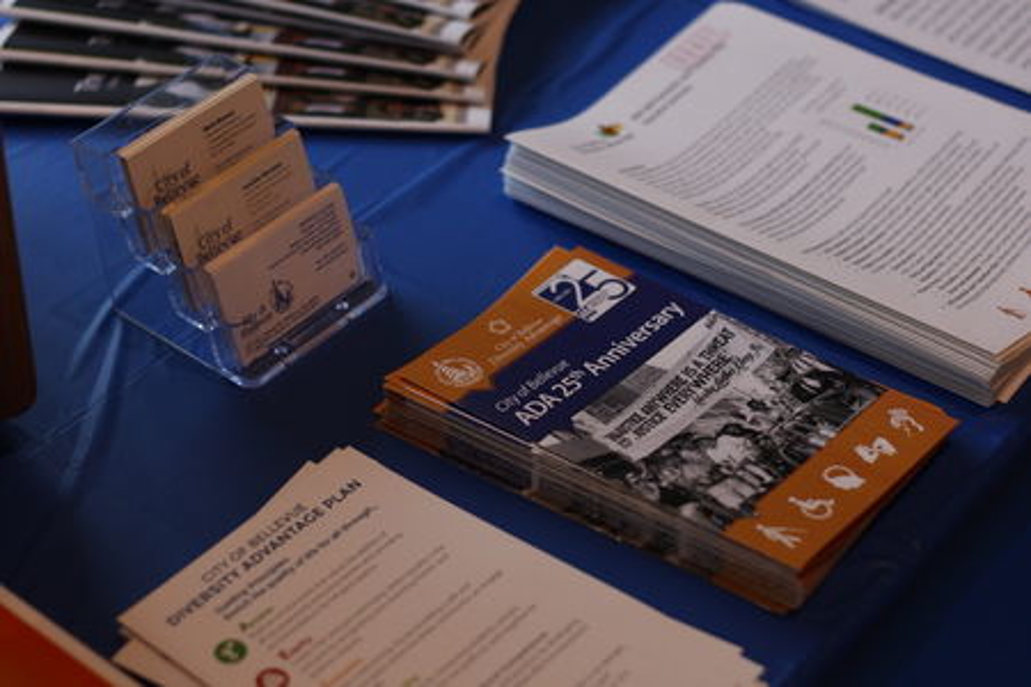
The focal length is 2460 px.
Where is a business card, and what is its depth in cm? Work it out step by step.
Pixel: (285, 273)
Edges: (227, 335), (347, 209)
Apparent span = √((347 - 227)² + (335 - 209)²) = 174 px
True span ≈ 8.4 cm
Depth = focal length × true span / apparent span = 2460 × 8.4 / 174 = 118.8 cm
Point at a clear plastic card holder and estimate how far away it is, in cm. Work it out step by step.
Pixel: (156, 253)
Edges: (97, 124), (282, 369)
Apparent span = √((282 - 97)² + (369 - 124)²) = 307 px
True span ≈ 15.1 cm
Depth = focal length × true span / apparent span = 2460 × 15.1 / 307 = 121.0 cm
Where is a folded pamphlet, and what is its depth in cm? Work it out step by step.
Pixel: (665, 424)
Edges: (422, 356), (894, 488)
Apparent span = √((894 - 422)² + (488 - 356)²) = 490 px
True span ≈ 22.9 cm
Depth = focal length × true span / apparent span = 2460 × 22.9 / 490 = 115.0 cm
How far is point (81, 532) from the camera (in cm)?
113.3
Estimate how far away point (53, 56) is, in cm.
135.7
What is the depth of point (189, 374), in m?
1.211
